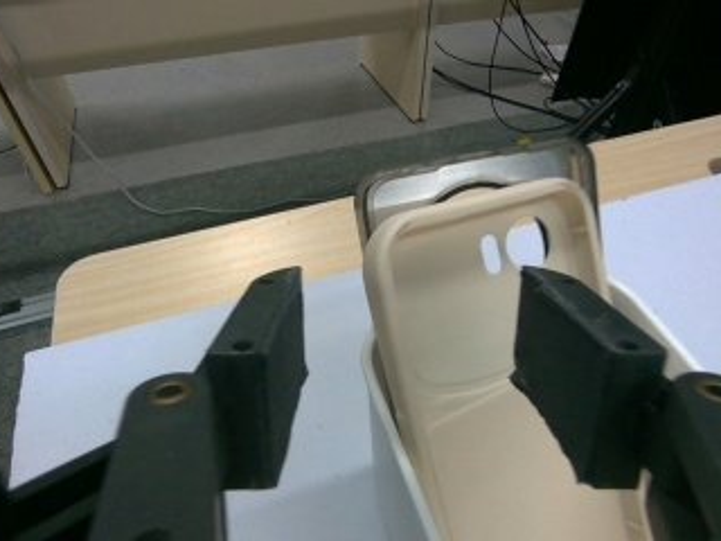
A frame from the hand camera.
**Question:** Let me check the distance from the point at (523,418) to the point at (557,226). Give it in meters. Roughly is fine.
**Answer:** That's roughly 0.06 metres.

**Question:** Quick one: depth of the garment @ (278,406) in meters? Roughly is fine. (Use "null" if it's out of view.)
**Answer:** null

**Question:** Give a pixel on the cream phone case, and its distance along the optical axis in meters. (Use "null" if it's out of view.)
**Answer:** (481,339), 0.15 metres

